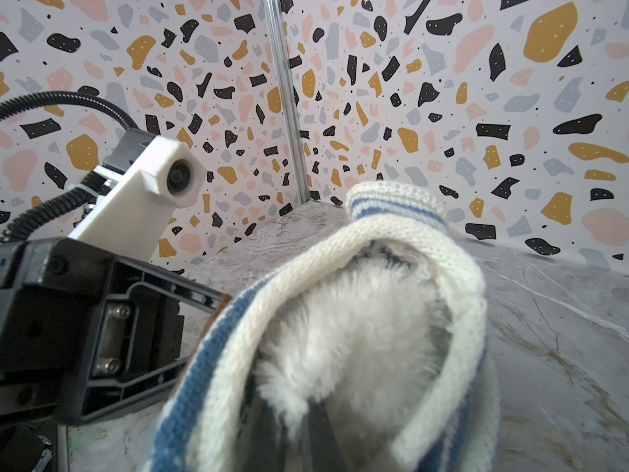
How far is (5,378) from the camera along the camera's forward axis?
8.9 centimetres

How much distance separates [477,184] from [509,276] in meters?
0.19

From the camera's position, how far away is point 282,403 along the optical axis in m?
0.07

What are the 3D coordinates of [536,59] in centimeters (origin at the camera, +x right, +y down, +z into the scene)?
(34.5, -26.0, 44.4)

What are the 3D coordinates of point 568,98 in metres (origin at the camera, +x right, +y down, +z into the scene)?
(0.386, -0.197, 0.440)

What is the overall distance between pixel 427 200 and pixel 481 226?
1.925 ft

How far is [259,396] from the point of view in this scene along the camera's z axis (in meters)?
0.08

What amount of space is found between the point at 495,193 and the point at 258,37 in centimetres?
68.6

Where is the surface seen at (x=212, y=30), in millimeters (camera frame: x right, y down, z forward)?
(-255, -475, 631)

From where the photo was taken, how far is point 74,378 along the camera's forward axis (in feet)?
0.34

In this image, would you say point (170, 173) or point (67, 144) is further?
point (67, 144)

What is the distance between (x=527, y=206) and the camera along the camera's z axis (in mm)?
531

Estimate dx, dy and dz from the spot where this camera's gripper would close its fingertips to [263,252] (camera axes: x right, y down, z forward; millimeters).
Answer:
(-122, -11, 566)

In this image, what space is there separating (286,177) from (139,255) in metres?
0.75

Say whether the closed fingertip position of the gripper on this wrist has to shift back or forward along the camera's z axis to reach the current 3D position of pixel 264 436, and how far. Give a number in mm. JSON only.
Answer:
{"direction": "back", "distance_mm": 29}

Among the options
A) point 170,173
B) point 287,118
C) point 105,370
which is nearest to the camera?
point 105,370

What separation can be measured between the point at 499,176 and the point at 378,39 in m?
0.36

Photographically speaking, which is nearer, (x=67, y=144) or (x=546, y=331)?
(x=546, y=331)

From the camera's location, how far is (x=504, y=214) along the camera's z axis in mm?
563

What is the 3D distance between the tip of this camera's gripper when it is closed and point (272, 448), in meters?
0.03

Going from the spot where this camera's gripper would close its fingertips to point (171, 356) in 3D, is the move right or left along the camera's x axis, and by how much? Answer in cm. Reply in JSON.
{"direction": "left", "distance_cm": 6.7}

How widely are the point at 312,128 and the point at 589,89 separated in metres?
0.57

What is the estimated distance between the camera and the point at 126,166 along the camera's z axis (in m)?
0.15

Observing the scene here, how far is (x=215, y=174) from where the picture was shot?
0.71m

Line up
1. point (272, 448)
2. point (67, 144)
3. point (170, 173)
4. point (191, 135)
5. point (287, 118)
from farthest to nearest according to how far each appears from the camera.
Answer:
point (287, 118) > point (191, 135) > point (67, 144) > point (170, 173) > point (272, 448)

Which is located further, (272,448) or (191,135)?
(191,135)

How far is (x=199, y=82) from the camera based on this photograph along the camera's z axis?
63.6 cm
